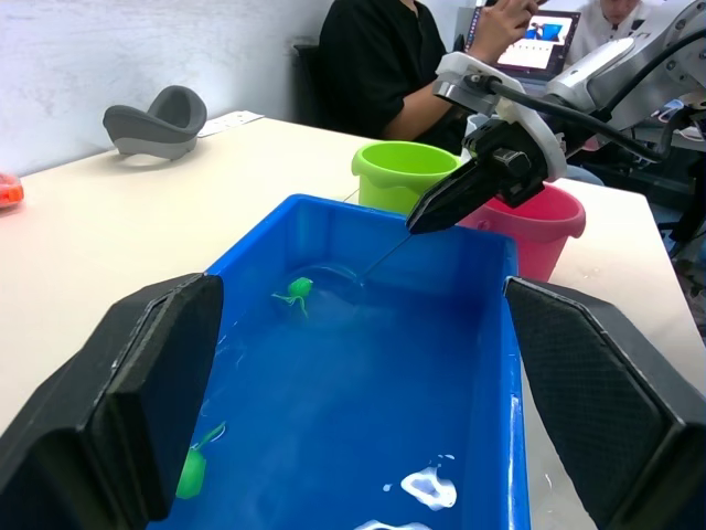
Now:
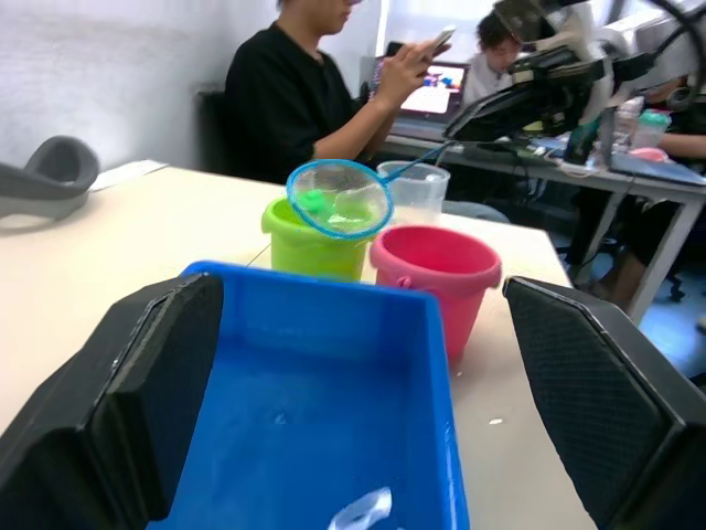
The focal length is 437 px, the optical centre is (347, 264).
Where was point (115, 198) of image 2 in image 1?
[219, 143]
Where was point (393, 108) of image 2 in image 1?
[489, 63]
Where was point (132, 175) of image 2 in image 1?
[233, 124]
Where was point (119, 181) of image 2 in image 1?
[222, 129]
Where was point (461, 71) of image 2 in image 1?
[569, 20]
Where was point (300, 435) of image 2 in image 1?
[376, 351]
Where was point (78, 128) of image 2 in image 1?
[189, 79]
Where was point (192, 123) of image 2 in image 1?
[288, 76]
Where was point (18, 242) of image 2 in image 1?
[141, 178]
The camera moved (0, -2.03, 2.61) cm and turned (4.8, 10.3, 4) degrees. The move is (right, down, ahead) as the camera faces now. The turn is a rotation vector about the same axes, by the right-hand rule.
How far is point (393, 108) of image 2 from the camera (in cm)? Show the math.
Same point in image 1: (489, 63)
Lens distortion: small
Without the rotation = (489, 63) rotated by (-4.8, -10.3, -4) degrees = (391, 106)
Disparity in x = 391 - 393 = -2 px, too small to triangulate
Depth ≈ 95.2 cm
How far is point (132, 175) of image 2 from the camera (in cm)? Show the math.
Same point in image 1: (233, 124)
Lens distortion: small
Without the rotation = (233, 124) rotated by (-4.8, -10.3, -4) degrees = (139, 167)
Disparity in y = 167 - 175 = -8 px, too small to triangulate
Depth ≈ 75.4 cm
